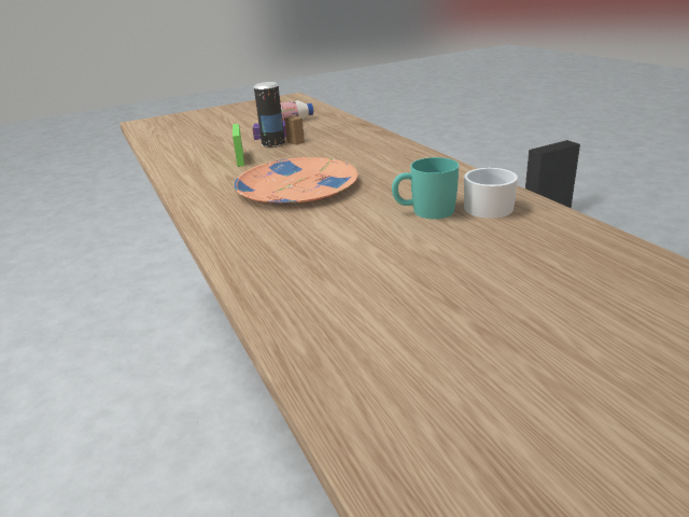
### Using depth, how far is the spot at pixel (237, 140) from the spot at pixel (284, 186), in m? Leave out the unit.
0.178

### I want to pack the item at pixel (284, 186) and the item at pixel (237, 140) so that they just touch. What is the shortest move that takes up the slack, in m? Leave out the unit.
0.065

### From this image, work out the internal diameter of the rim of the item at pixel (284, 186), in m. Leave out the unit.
0.216

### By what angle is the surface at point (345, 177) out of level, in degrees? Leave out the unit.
22

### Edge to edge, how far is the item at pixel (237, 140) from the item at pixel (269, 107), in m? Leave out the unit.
0.050

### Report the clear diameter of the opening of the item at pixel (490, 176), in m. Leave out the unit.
0.070

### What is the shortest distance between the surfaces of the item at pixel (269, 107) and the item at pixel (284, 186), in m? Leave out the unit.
0.141

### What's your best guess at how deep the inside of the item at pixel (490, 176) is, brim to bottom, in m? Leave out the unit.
0.045

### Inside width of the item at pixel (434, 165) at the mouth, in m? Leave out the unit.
0.069

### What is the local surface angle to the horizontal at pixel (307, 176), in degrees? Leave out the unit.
0

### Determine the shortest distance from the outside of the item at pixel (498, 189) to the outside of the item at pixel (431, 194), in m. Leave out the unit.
0.010

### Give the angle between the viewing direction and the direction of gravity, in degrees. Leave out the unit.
61

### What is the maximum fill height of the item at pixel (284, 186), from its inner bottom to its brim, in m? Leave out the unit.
0.015

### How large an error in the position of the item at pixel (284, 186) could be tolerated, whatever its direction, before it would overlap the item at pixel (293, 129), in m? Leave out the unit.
0.143

